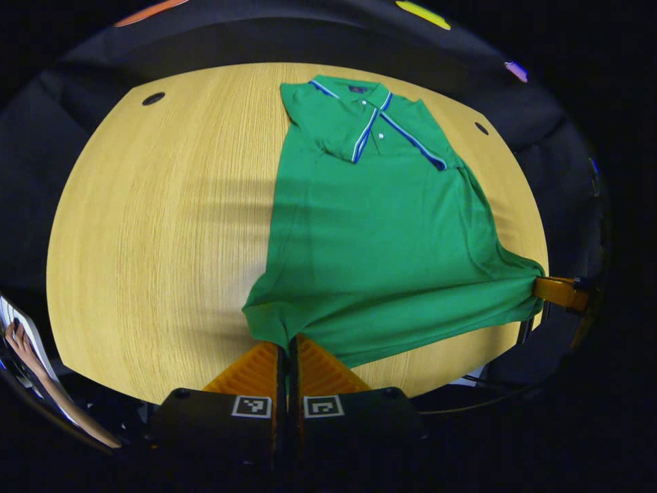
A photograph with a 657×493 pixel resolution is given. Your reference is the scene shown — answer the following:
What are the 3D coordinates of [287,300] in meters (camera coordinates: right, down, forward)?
(-0.040, 0.061, 0.206)

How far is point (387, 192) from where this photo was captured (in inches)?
10.65

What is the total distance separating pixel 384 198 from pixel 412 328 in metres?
0.179

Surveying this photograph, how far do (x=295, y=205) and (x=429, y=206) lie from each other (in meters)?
0.185

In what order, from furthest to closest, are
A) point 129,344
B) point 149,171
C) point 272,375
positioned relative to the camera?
point 149,171
point 129,344
point 272,375

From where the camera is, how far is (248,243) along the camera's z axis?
21.9 cm

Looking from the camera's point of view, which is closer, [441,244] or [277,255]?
[277,255]

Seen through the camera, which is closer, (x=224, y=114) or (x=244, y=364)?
(x=244, y=364)

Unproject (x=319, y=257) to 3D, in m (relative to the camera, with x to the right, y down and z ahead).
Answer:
(-0.009, 0.013, 0.231)

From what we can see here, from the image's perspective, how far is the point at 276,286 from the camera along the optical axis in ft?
0.695

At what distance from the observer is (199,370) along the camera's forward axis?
17.2 cm

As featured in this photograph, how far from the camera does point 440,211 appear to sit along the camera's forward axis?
0.282 meters

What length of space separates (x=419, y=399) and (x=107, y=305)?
0.437 metres

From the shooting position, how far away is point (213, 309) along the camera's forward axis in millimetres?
194

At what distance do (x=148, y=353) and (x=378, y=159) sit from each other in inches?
16.19

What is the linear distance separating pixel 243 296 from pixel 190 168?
192 millimetres

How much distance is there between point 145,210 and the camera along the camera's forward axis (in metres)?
0.195

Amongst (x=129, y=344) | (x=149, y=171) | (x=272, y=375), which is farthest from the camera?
(x=149, y=171)

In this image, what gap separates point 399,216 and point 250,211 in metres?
0.180

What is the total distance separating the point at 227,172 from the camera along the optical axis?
0.752 ft

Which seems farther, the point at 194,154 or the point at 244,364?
the point at 194,154

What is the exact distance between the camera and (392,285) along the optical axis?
24.0 centimetres

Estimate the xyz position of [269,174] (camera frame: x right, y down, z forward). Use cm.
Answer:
(-6.7, -9.8, 24.2)
